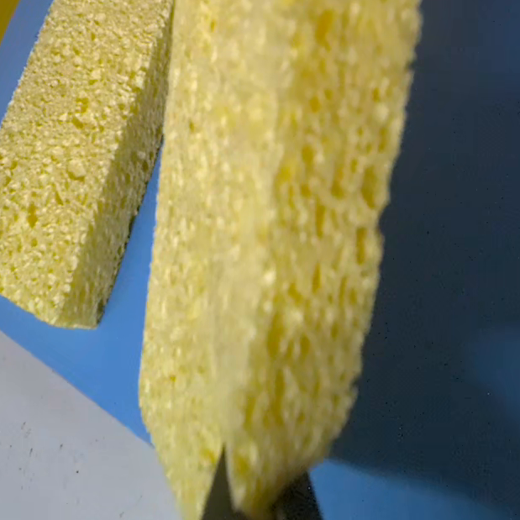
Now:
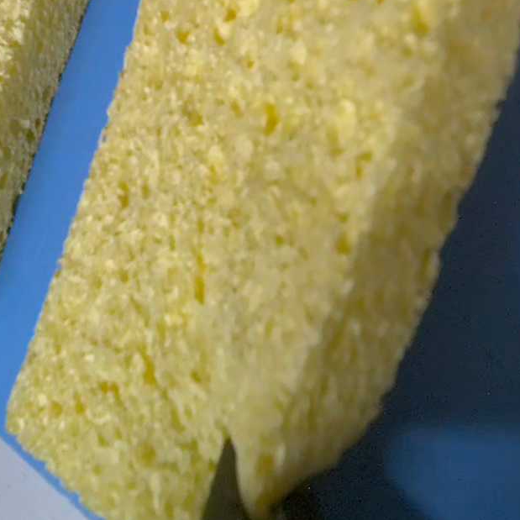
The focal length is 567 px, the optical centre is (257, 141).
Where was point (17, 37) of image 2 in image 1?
[138, 83]
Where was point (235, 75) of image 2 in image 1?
moved
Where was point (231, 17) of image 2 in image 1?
moved
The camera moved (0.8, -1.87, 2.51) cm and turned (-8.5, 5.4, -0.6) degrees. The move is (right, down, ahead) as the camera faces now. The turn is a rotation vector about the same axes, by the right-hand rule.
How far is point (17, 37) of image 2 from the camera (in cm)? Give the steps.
Same point in image 1: (138, 83)
Lens distortion: small, but non-square pixels can throw off triangulation
Depth: about 14.6 cm
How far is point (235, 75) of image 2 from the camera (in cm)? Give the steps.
Same point in image 1: it moved, so can't triangulate
Depth: about 9.7 cm
